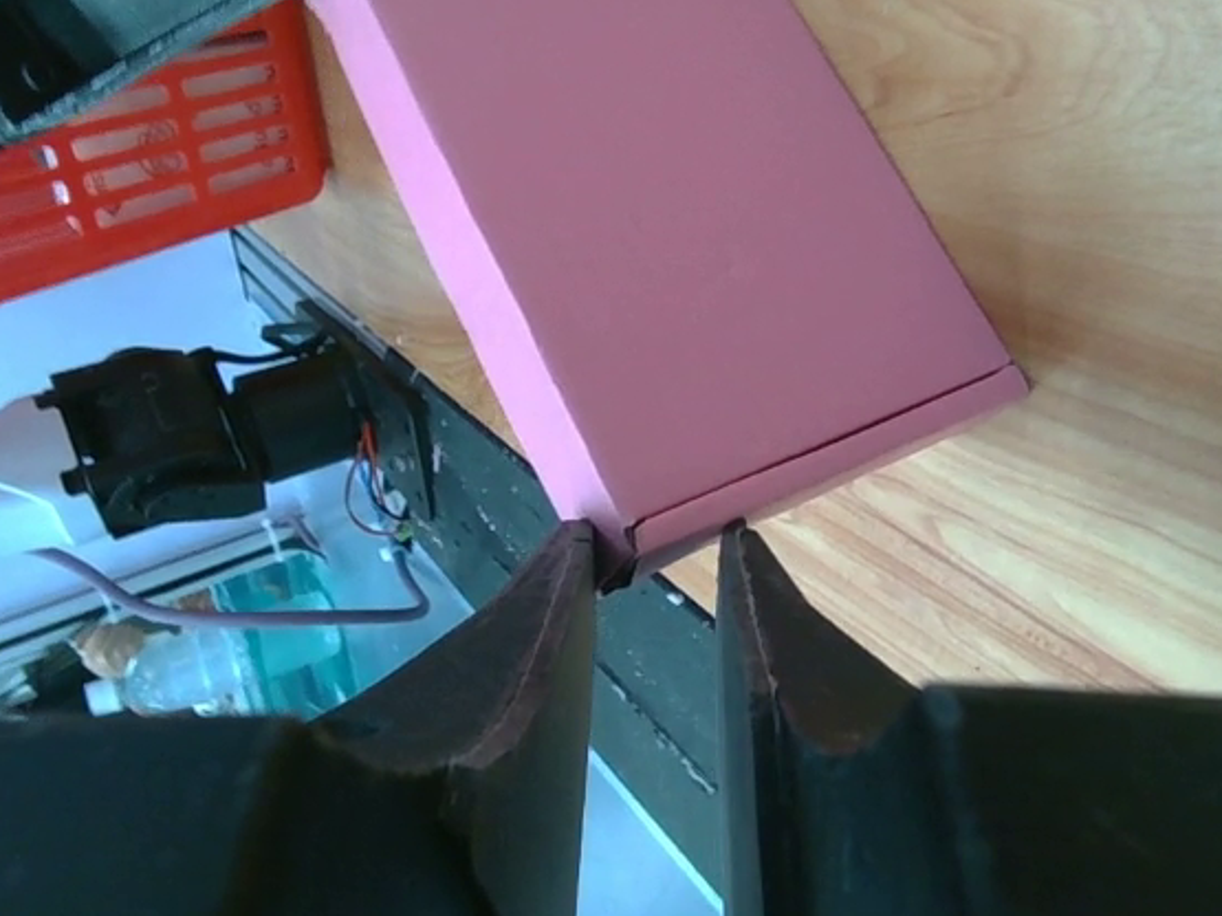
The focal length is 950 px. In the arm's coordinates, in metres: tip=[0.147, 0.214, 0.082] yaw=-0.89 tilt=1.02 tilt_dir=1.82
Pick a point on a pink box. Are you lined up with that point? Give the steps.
Pink box: at (723, 320)
Where the gripper would land if it went straight down: (937, 415)
Error right in the image ≈ -0.003 m
Error up in the image ≈ 0.032 m
Image right, in the arm's axes = (cos(yaw), sin(yaw)) = (cos(-0.89), sin(-0.89)) = (0.629, -0.777)
Image up, in the arm's axes = (-sin(yaw), cos(yaw)) = (0.777, 0.629)
Move = error right · image right + error up · image up = -0.003 · (0.629, -0.777) + 0.032 · (0.777, 0.629) = (0.023, 0.022) m
Goal = tip + move = (0.147, 0.214) + (0.023, 0.022) = (0.170, 0.236) m
Length of the move = √(0.023² + 0.022²) = 0.032 m
Lined up (within 0.02 m)? 0.032 ≥ 0.02, so no
